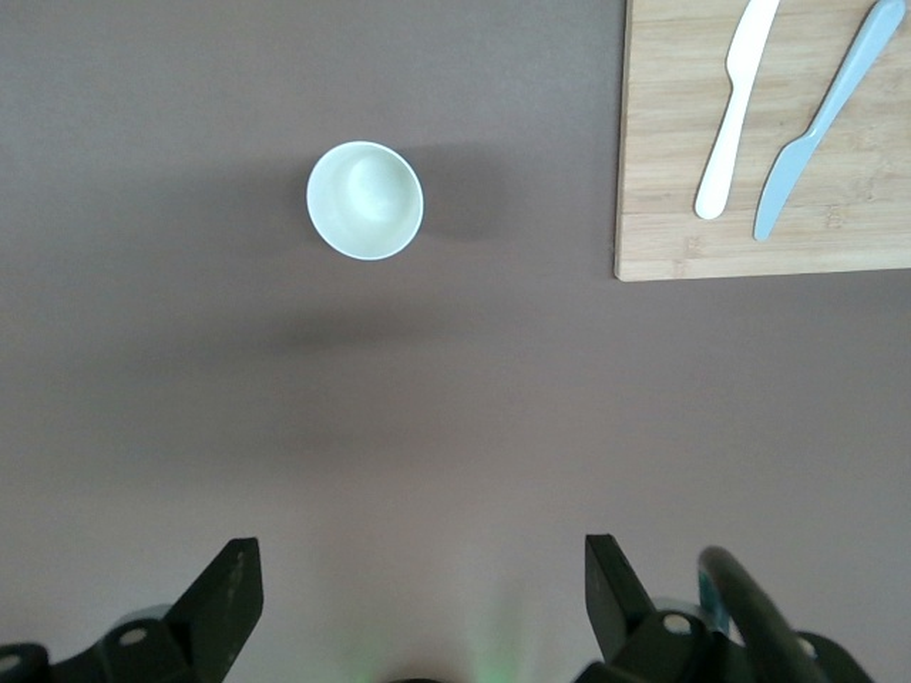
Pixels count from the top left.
### Suppose the photo fades out column by column, beginning on the left. Is the white knife at <745, 56> gone before the middle of the picture?
no

### If a robot that mixes up left and right were told to grab the one on the left in this view, which of the white knife at <745, 56> or the cup at <365, 198> would it grab?
the white knife

### If you swept your gaze across the photo from one side edge to the other, which edge, left or right, should you start from to reach the wooden cutting board at <846, 216> as late as possible?
left

### If the camera image were mistakenly flipped horizontally, would the cup at <365, 198> appear to the left or right of the gripper?
right

